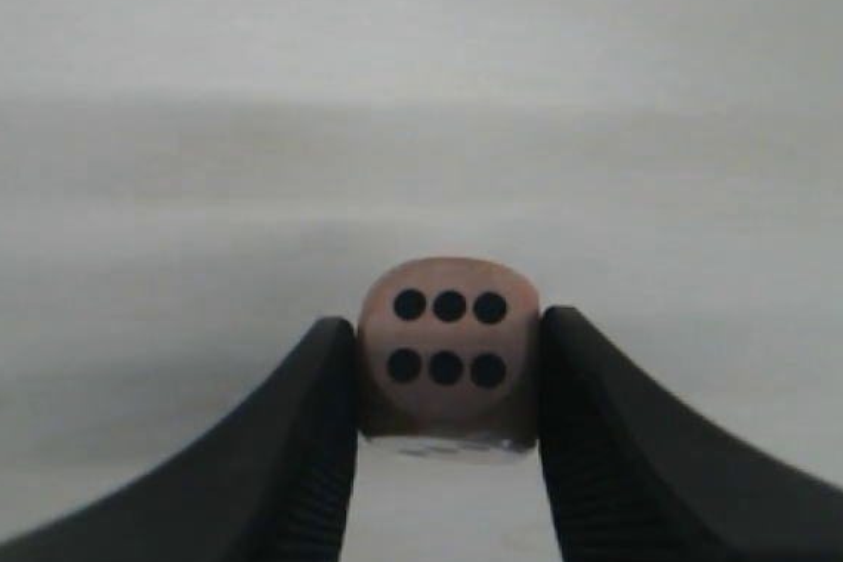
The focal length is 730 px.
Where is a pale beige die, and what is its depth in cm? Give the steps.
Pixel: (445, 367)
Opposite edges: (445, 438), (450, 257)
Span in the image = sqrt((450 - 445)^2 + (438 - 257)^2) = 181 px
Physical span ≈ 2.7 cm
Depth = focal length * physical span / span in the image = 730 * 2.7 / 181 = 10.9 cm
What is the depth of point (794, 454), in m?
0.243
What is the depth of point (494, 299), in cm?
11.4
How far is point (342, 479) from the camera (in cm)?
10.5
